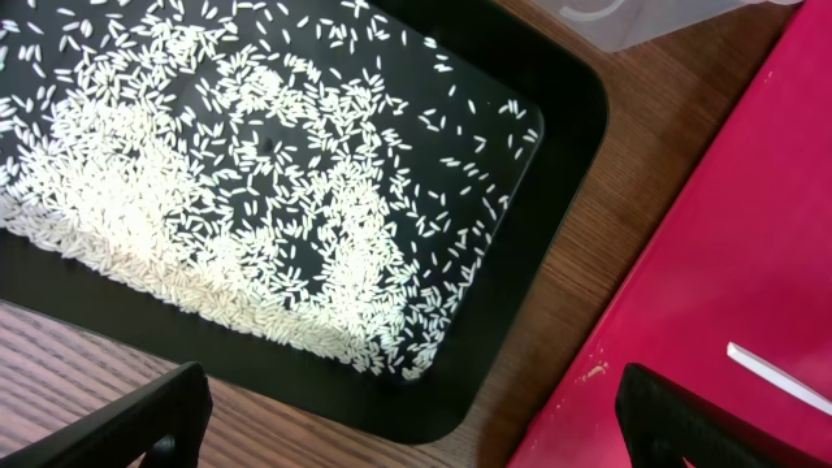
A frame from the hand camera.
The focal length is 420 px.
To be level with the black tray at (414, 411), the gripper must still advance 77 millimetres.
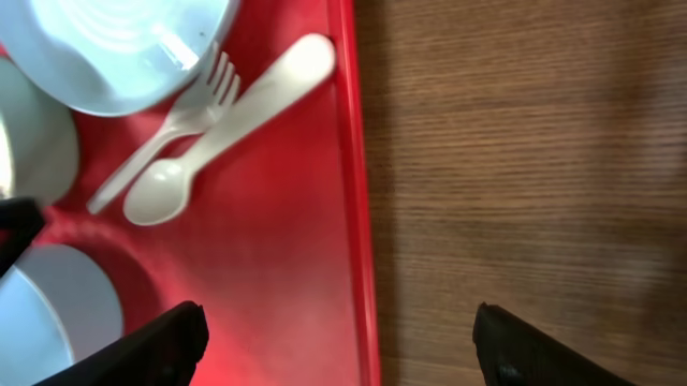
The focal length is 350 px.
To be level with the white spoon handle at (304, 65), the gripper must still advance 99 millimetres.
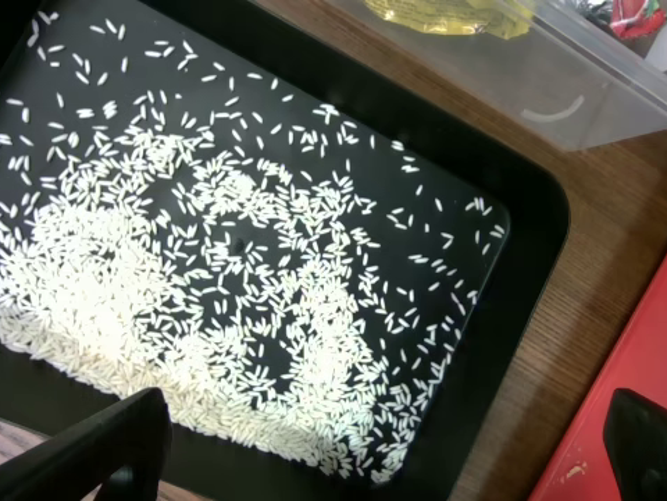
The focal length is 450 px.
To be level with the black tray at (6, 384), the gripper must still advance 66 millimetres.
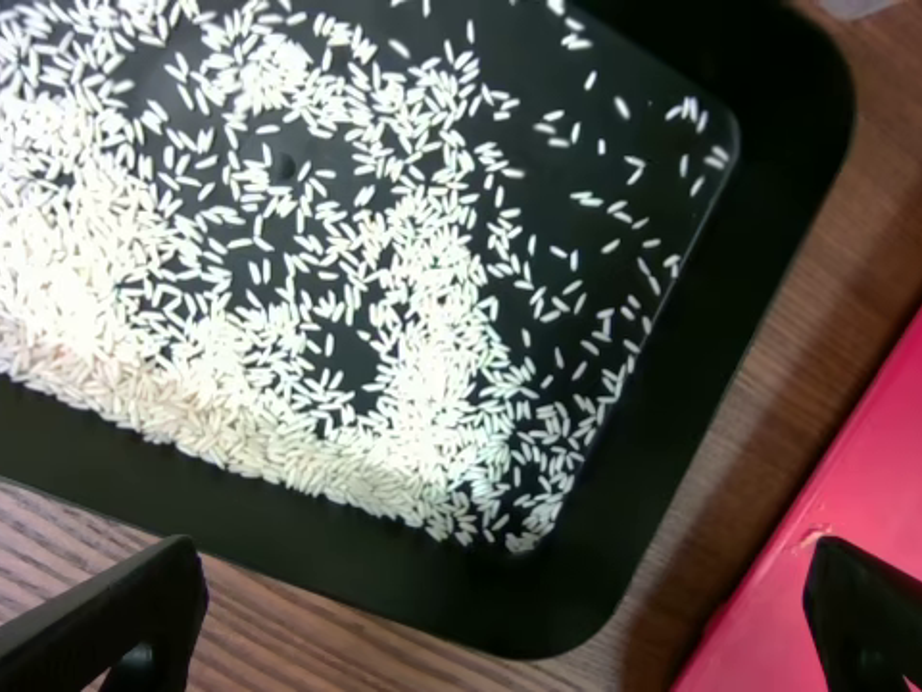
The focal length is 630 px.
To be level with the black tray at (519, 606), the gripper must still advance 64 millimetres.
